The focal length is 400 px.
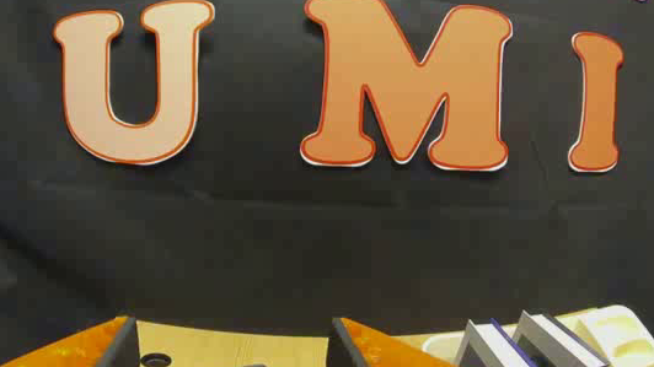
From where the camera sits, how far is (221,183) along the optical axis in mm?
650

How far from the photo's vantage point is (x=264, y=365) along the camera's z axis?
0.647 m

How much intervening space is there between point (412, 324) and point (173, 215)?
0.543 m

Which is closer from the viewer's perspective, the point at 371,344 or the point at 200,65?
the point at 371,344

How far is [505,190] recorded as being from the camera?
28.05 inches

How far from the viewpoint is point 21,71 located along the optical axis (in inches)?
23.71

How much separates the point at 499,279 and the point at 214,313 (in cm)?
59.7

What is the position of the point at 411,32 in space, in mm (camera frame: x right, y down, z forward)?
(165, -302, 655)

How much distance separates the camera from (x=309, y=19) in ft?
2.045

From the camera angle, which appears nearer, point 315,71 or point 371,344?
point 371,344

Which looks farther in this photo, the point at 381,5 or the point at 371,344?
the point at 381,5

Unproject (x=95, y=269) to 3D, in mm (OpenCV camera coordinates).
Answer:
(-458, 210, 679)

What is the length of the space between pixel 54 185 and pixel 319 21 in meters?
0.622

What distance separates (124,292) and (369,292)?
19.41 inches

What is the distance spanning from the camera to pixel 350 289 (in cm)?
73.4

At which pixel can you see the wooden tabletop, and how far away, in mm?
[209, 349], 673 mm

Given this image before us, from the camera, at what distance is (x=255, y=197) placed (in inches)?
26.01

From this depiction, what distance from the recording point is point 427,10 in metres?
0.654
